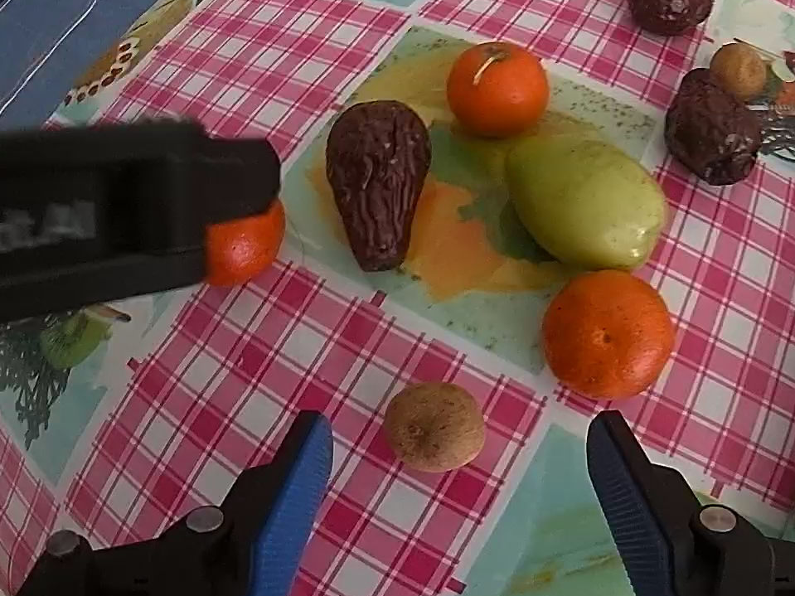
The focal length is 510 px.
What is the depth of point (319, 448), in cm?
10.0
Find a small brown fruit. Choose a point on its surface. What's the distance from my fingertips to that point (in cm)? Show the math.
Where the fingertips would meet: pixel (459, 430), depth ≈ 12.9 cm
Small brown fruit: pixel (432, 421), depth ≈ 12.3 cm
Forward = object depth - fingertip depth = 12.3 - 12.9 = -0.6 cm
Right of the fingertips ≈ -0.7 cm
Down from the fingertips ≈ -0.4 cm
Straight-line distance = sqrt(forward^2 + right^2 + down^2) = sqrt((-0.6)^2 + (-0.7)^2 + (-0.4)^2) = 1.0 cm
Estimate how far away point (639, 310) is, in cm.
12.4
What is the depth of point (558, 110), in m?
0.185
